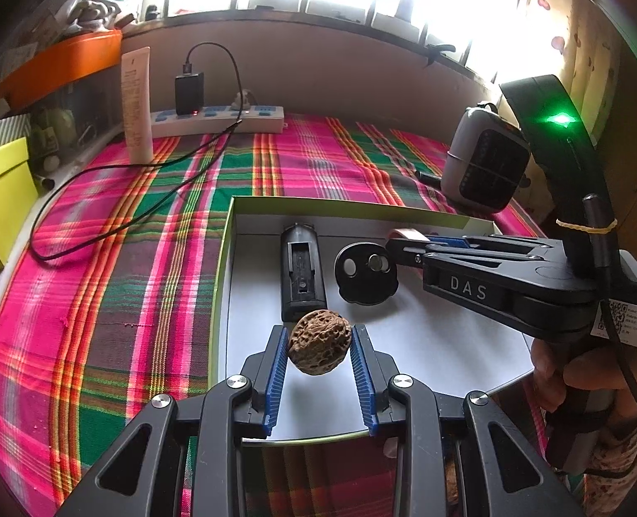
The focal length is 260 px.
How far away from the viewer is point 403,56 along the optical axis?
40.8cm

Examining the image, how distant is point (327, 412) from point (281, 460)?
0.114 feet

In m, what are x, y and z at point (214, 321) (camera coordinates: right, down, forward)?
(-0.045, 0.026, 0.100)

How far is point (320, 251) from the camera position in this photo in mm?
188

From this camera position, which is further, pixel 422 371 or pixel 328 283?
pixel 328 283

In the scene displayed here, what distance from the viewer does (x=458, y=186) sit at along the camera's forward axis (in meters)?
0.271

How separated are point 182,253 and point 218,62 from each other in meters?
0.430

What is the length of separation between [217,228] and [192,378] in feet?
0.379

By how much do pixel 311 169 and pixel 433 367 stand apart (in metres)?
0.233

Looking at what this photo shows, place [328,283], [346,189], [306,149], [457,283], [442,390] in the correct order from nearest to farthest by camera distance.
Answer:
1. [457,283]
2. [442,390]
3. [328,283]
4. [346,189]
5. [306,149]

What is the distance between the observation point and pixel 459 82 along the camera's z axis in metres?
0.462

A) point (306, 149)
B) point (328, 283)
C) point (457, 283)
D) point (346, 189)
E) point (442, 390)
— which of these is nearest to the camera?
point (457, 283)

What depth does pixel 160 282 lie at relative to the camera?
0.482ft

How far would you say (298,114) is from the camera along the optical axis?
43.5 centimetres

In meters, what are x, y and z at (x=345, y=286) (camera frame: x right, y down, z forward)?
(0.016, 0.017, 0.154)

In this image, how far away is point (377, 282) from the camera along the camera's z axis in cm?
16.0

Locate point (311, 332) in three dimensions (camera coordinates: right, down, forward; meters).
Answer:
(-0.003, 0.033, 0.112)

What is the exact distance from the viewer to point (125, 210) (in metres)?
0.184

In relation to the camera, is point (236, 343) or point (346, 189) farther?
point (346, 189)

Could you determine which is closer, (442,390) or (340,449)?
(340,449)

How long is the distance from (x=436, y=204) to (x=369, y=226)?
0.139 metres

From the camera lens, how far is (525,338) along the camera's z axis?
161mm

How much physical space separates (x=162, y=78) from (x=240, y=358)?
530 millimetres
